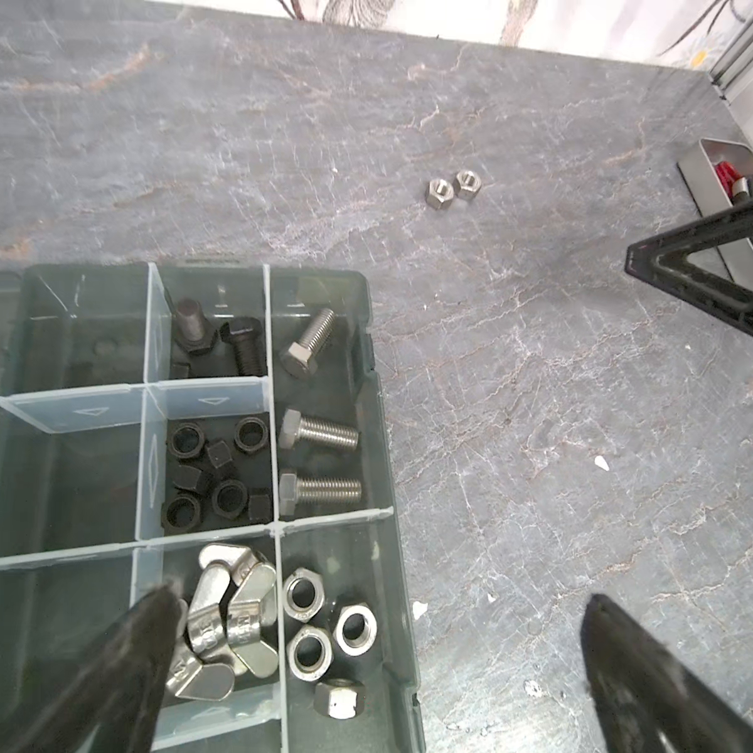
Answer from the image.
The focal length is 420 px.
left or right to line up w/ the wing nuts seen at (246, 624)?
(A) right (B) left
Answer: (B)
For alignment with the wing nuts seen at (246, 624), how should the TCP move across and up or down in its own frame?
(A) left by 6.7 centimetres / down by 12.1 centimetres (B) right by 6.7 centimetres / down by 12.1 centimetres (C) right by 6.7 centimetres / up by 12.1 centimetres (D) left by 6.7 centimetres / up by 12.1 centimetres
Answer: (A)
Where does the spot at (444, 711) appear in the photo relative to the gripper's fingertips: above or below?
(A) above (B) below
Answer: (B)
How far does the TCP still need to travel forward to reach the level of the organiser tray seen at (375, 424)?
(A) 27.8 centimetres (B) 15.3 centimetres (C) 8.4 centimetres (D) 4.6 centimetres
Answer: (B)
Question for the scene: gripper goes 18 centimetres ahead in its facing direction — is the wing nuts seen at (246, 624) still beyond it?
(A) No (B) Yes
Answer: (A)
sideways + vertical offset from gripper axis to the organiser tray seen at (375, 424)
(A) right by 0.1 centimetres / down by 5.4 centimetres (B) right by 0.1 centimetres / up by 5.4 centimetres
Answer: (A)
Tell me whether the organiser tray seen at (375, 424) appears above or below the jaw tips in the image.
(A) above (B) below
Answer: (A)
